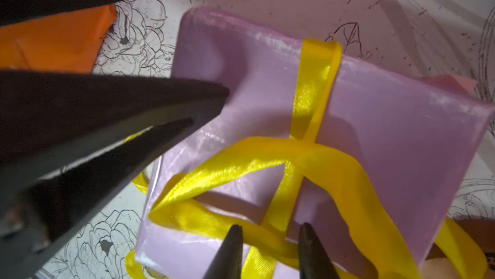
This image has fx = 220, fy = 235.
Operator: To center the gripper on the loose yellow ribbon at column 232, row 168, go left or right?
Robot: left
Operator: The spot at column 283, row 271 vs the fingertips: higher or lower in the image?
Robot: lower
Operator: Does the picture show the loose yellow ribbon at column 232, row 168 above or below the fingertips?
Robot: above
